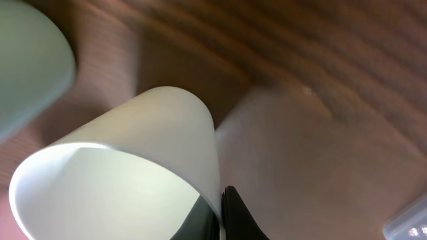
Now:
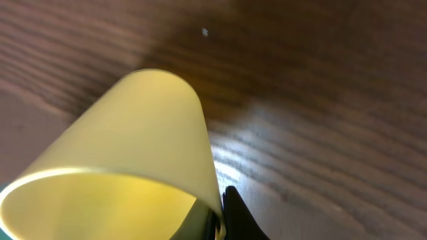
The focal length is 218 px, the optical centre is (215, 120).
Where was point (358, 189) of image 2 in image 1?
[334, 66]
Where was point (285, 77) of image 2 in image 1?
out of view
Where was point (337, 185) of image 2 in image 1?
[312, 62]
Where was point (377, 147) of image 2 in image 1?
[367, 7]
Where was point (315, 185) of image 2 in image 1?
[287, 61]
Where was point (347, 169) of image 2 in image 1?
[326, 39]
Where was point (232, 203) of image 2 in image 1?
on the gripper
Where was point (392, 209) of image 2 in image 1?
[365, 91]
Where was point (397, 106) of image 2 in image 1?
out of view
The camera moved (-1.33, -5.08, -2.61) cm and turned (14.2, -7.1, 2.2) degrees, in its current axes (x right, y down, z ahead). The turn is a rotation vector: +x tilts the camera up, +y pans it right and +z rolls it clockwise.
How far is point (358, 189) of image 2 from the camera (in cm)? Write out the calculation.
Same point in image 1: (334, 66)
Lens distortion: small
Corrected for the turn = (334, 66) rotated by (-14.2, 7.1, -2.2) degrees = (366, 114)
Disparity in y = 114 - 189 = -75 px
Pixels from centre = 114 - 120 = -6 px
Depth = (focal length * move down - pixels from centre * move ahead) / disparity = (218 * (-5.08) - (-6) * (-2.61)) / (-75) = (-1107.44 - 15.66) / (-75) = -1123.1 / (-75) = 15.0 cm
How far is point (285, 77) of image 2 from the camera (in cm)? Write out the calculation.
Same point in image 1: out of view, so can't triangulate
Estimated depth: about 13.7 cm
